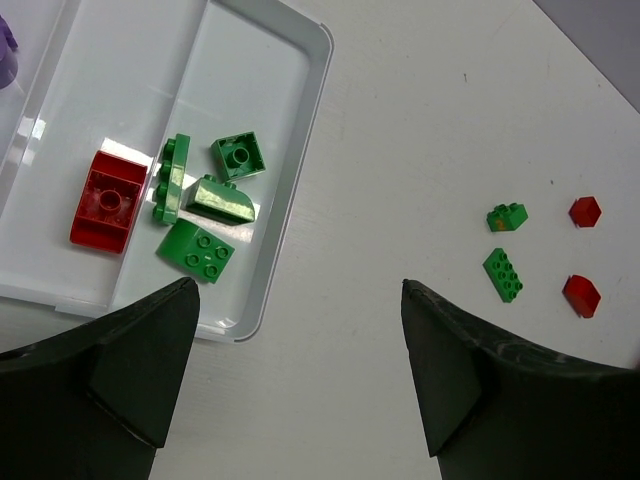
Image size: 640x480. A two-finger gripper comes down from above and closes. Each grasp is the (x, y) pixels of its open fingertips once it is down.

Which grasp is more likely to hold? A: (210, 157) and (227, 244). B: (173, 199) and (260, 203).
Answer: A

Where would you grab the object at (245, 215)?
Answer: [[212, 229], [224, 177]]

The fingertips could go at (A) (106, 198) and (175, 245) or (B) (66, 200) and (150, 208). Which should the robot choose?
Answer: B

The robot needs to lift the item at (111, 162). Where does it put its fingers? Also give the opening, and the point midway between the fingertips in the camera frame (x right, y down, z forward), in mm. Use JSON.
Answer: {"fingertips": [[70, 185], [146, 223]], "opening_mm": 54, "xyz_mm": [-141, -27, 271]}

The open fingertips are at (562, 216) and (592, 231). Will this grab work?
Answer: No

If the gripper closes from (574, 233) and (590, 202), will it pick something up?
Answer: Yes

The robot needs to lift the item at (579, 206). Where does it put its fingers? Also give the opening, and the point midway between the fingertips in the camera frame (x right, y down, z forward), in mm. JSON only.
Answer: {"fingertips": [[575, 239], [584, 185]], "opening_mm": 85, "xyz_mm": [392, -46, 568]}

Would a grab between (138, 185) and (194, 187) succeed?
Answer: No

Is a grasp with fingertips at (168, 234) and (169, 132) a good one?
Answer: Yes

